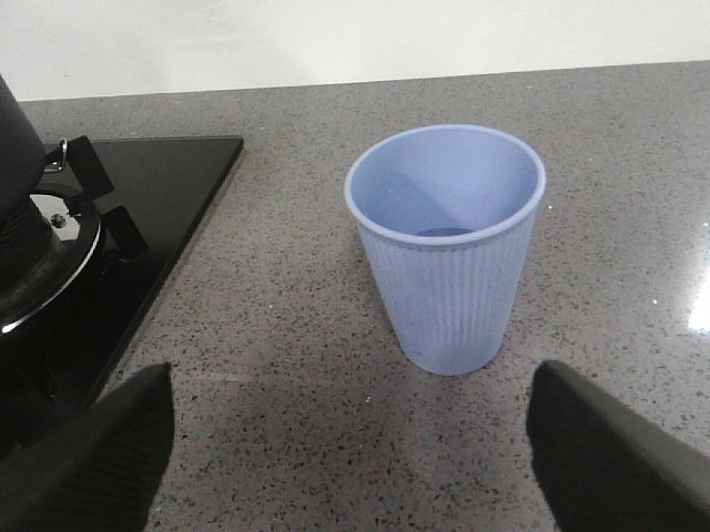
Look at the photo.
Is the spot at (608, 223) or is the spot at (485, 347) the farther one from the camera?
The spot at (608, 223)
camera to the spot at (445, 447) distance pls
25.6 cm
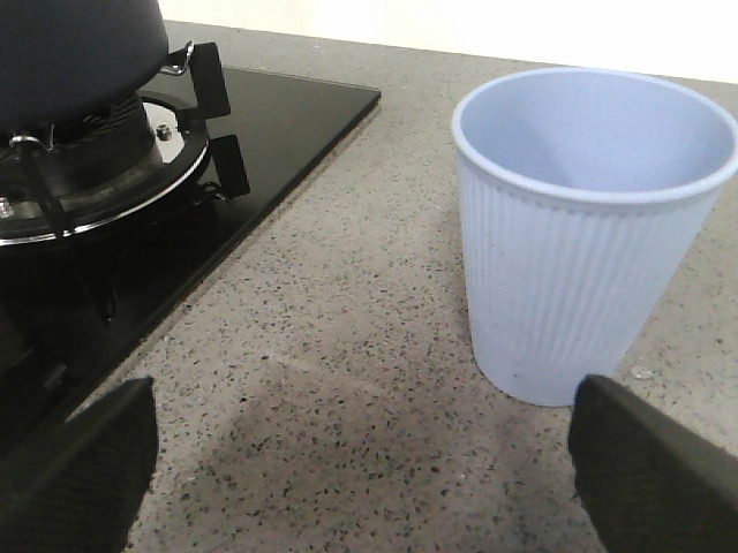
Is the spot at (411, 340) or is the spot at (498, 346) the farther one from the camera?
The spot at (411, 340)
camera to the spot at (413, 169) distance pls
36.1 cm
